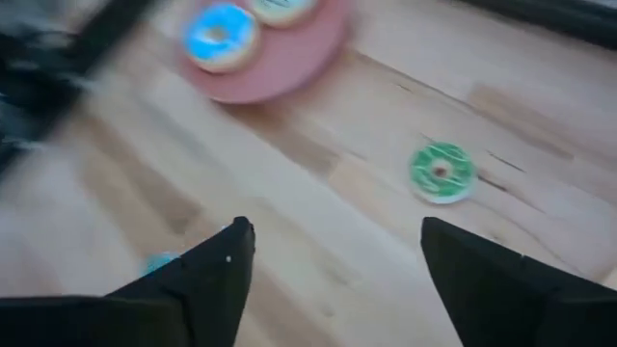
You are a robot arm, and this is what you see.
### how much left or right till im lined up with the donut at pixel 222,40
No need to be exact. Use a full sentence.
In the left-right direction, the donut at pixel 222,40 is displaced from the claw by 102 mm left.

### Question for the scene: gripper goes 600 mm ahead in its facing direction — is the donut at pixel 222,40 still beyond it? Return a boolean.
False

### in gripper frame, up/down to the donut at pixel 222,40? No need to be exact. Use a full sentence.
Seen from the wrist camera, the donut at pixel 222,40 sits off the gripper axis vertically, at 74 mm up.

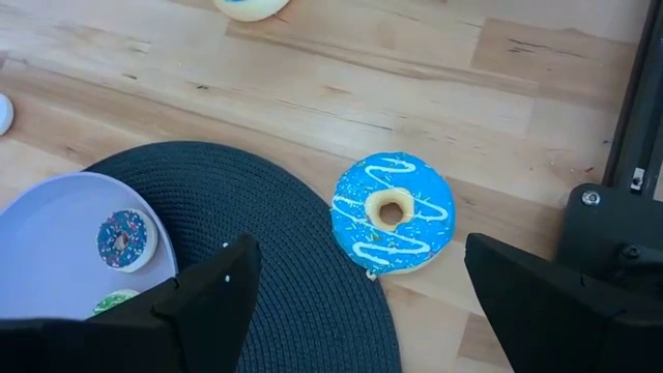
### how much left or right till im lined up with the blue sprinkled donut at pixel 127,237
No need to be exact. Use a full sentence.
In the left-right direction, the blue sprinkled donut at pixel 127,237 is displaced from the claw by 169 mm left.

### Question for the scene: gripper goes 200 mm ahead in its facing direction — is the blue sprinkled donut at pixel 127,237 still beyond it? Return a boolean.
False

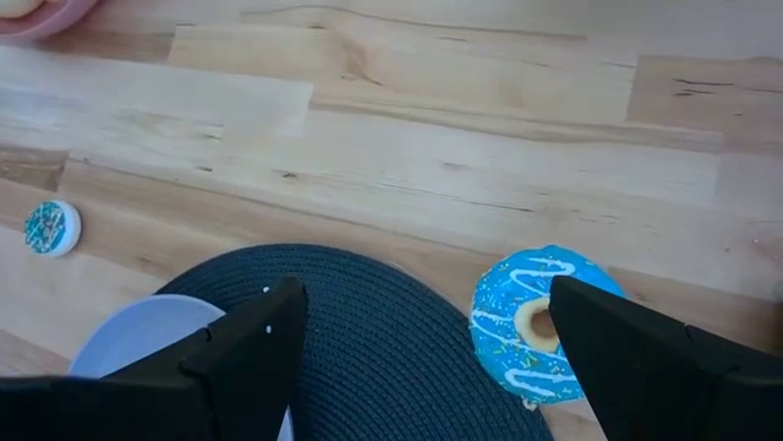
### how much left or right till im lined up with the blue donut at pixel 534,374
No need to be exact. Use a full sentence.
In the left-right direction, the blue donut at pixel 534,374 is displaced from the claw by 63 mm right.

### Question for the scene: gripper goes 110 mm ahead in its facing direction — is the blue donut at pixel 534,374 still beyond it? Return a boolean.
False

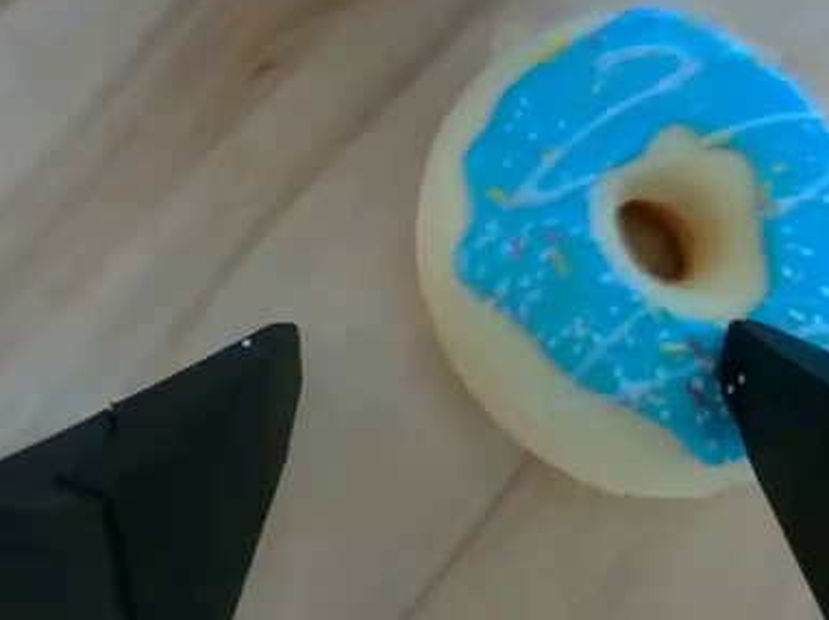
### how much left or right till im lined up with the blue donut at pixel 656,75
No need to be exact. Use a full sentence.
In the left-right direction, the blue donut at pixel 656,75 is displaced from the claw by 23 mm right.

